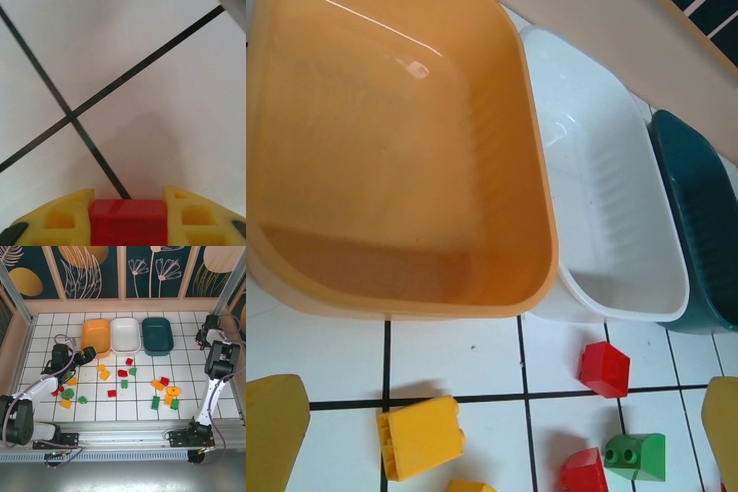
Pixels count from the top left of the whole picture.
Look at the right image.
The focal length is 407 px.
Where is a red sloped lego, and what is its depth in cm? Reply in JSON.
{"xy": [605, 369], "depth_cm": 29.7}
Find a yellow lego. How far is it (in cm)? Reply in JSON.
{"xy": [419, 438], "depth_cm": 20.2}
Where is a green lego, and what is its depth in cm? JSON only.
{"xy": [634, 451], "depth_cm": 28.1}
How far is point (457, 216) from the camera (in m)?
0.283
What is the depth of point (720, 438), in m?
0.088
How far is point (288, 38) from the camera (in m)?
0.246
